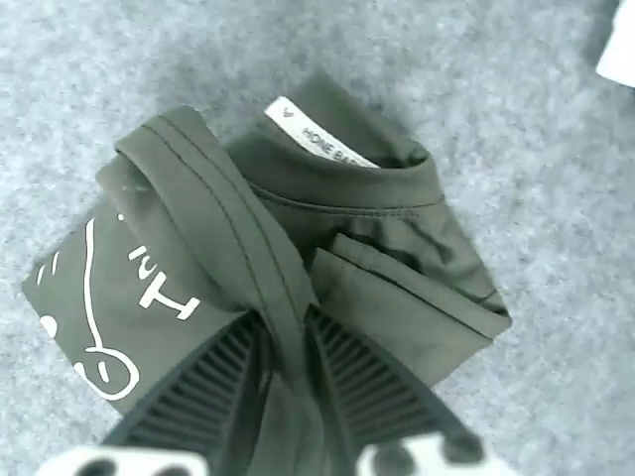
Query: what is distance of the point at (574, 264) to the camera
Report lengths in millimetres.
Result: Somewhere near 199 mm.
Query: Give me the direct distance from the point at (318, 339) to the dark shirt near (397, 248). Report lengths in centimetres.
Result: Just about 7.9 cm.
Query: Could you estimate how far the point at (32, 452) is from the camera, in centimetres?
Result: I'd estimate 21.8 cm.
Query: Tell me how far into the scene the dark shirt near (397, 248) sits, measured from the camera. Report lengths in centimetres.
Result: Estimated at 18.2 cm.
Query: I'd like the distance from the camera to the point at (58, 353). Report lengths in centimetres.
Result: 21.3 cm, roughly.
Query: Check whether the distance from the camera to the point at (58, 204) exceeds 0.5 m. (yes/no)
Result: no
